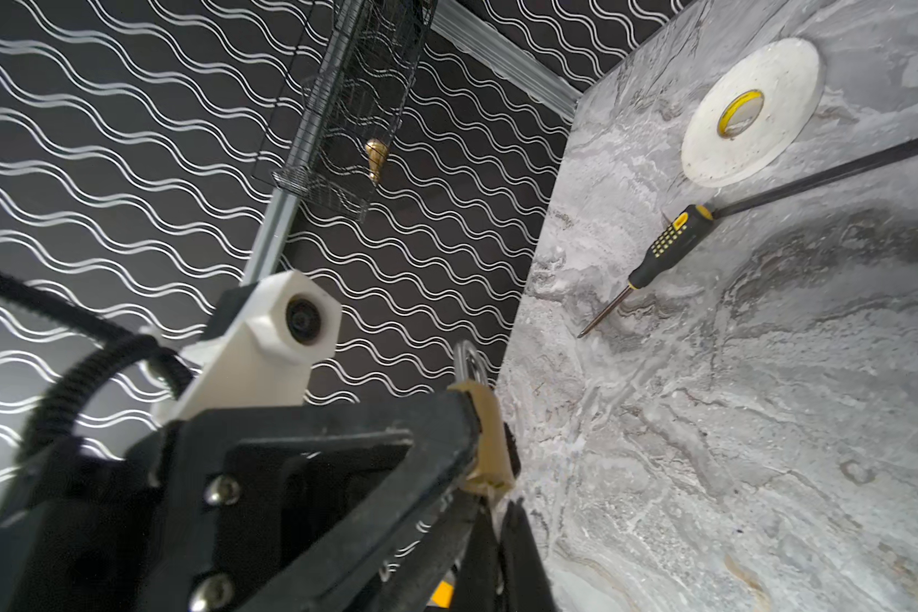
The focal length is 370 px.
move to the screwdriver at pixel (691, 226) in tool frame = Right: 17.2 cm, up: 1.0 cm, forward: 25.9 cm
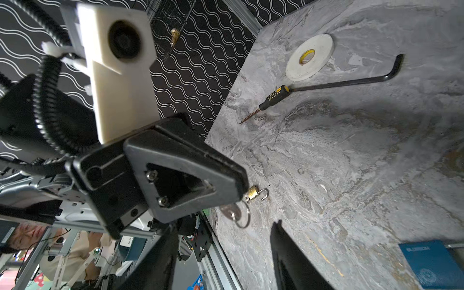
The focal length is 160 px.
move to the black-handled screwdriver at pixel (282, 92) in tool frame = Right: 15.6 cm, up: 0.5 cm, forward: 36.2 cm
